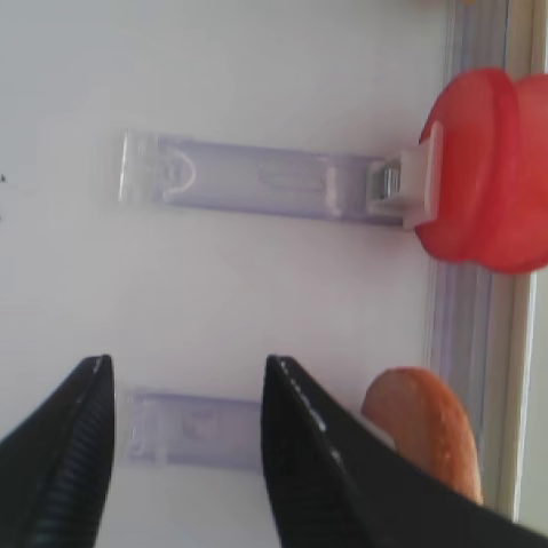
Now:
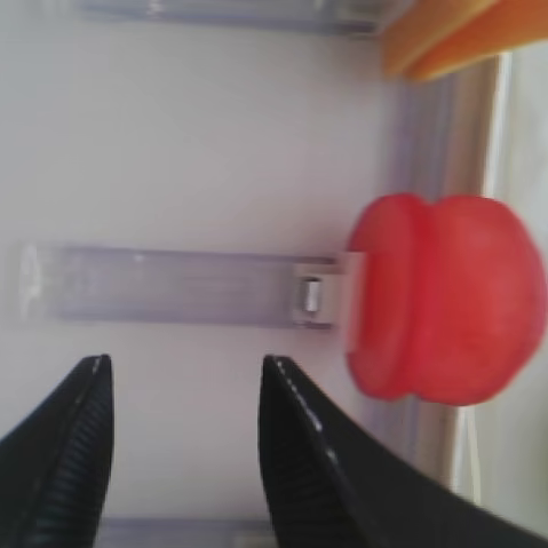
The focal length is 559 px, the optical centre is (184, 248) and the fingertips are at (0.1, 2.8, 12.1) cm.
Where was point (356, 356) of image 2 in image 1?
[433, 227]
